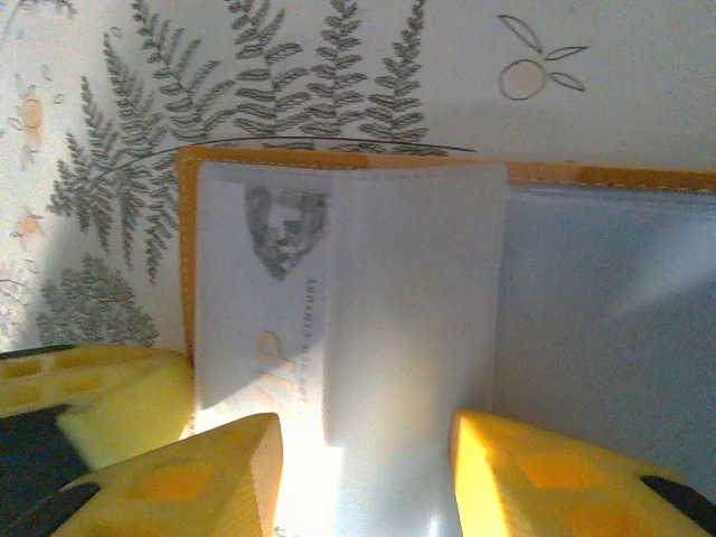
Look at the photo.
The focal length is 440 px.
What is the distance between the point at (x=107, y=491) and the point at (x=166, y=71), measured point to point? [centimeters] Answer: About 11.8 centimeters.
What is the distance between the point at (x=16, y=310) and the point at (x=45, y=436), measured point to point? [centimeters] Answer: About 12.9 centimeters.
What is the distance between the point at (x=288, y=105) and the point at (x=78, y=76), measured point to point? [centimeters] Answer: About 9.3 centimeters.
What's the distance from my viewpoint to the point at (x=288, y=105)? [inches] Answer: About 4.4 inches.
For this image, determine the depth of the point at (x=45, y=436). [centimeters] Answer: About 9.3 centimeters.
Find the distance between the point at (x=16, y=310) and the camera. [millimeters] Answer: About 190 millimeters.
